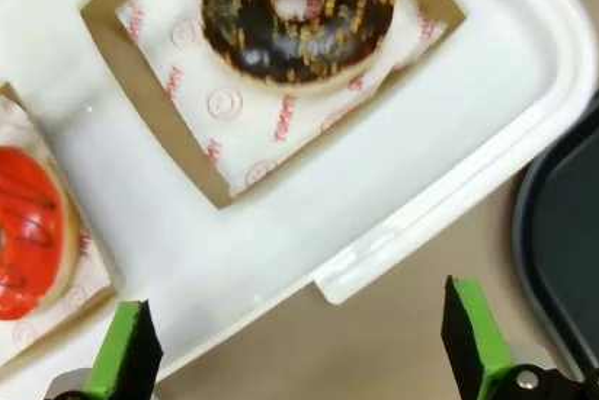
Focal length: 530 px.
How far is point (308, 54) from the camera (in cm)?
22.7
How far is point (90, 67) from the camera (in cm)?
28.7
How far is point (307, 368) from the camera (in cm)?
24.6
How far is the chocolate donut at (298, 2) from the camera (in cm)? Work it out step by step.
Actual size ≈ 8.9 cm
Opposite edges: (202, 2), (393, 2)
Size in pixels = 393 - 202 = 191 px
Distance = focal length * actual size / size in pixels = 530 * 8.9 / 191 = 24.7 cm
